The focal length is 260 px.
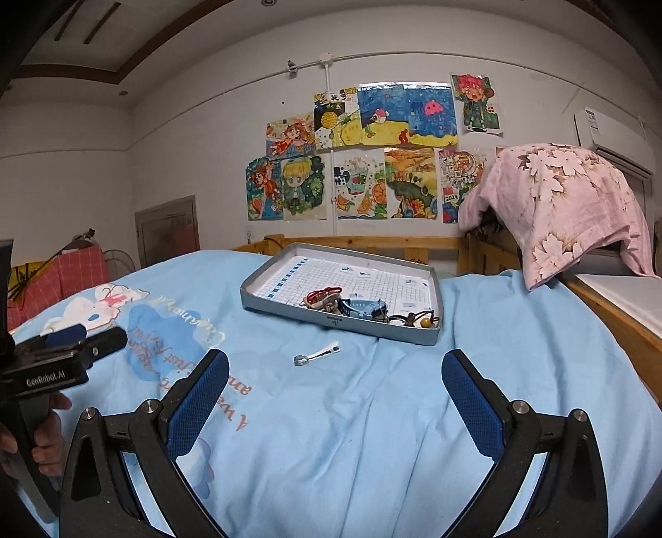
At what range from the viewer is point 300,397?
255 mm

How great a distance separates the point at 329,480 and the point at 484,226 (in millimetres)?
972

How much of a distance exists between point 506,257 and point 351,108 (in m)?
1.038

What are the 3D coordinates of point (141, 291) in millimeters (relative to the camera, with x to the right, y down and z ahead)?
(-413, 25, 436)

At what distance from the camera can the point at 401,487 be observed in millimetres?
147

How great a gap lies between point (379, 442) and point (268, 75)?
70.02 inches

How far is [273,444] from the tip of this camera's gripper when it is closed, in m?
0.135

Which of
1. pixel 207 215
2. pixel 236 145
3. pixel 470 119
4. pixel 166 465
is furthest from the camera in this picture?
pixel 207 215

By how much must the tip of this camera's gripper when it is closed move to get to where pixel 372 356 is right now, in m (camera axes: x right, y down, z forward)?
(0.053, 0.070, 0.211)

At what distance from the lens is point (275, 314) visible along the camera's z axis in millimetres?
438

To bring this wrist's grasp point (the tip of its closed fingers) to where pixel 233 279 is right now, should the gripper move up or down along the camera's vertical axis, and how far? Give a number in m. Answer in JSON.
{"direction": "up", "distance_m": 0.036}

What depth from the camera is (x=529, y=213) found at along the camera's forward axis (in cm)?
42.2

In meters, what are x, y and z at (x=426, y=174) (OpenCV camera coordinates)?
(0.458, -0.513, 1.117)

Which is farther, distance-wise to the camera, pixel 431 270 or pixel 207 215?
pixel 207 215

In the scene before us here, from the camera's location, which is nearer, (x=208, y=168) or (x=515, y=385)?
(x=515, y=385)

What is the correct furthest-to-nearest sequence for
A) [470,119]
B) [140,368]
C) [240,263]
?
[470,119] > [240,263] > [140,368]

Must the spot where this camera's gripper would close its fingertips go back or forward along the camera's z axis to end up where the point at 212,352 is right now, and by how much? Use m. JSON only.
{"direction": "back", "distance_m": 0.034}

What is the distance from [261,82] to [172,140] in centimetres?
87.2

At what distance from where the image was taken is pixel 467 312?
0.377 metres

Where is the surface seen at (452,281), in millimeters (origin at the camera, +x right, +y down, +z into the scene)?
(259, 4, 509)

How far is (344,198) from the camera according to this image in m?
1.266

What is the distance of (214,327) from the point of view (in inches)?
15.36

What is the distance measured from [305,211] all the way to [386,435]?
4.151ft

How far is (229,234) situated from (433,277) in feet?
4.490

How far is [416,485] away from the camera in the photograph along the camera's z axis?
14.5cm

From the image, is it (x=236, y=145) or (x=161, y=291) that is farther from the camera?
(x=236, y=145)

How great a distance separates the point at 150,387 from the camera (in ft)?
0.752
